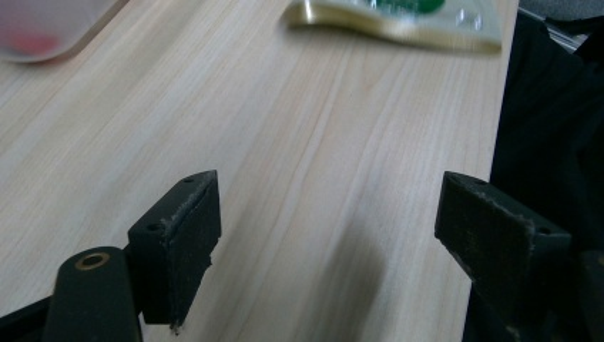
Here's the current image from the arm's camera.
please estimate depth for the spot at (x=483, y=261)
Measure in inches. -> approximately 2.8 in
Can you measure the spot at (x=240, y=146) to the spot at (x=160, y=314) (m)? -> approximately 0.078 m
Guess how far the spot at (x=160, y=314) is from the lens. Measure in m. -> approximately 0.067 m
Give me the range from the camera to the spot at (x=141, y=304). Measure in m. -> approximately 0.067 m
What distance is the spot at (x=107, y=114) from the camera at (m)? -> approximately 0.129 m
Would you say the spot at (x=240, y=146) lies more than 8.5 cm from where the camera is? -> yes
